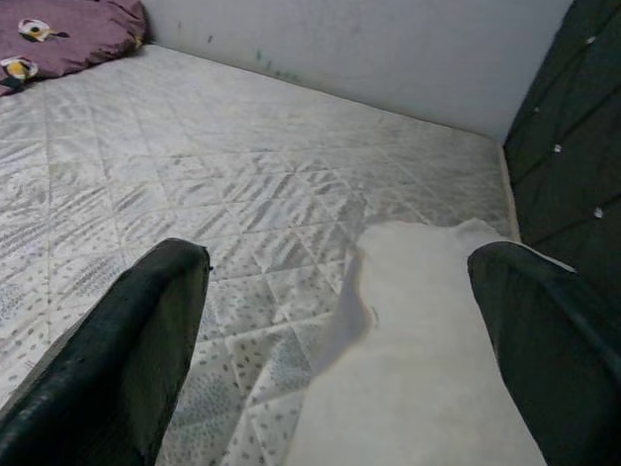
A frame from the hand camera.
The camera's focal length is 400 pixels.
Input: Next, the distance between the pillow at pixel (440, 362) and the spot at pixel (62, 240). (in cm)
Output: 57.6 cm
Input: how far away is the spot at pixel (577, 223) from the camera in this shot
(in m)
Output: 0.621 m
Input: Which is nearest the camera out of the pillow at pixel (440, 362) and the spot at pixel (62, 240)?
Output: The pillow at pixel (440, 362)
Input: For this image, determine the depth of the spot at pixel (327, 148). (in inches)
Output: 40.0 in
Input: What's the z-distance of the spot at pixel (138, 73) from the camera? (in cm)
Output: 121.4 cm
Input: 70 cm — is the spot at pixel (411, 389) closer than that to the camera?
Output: Yep
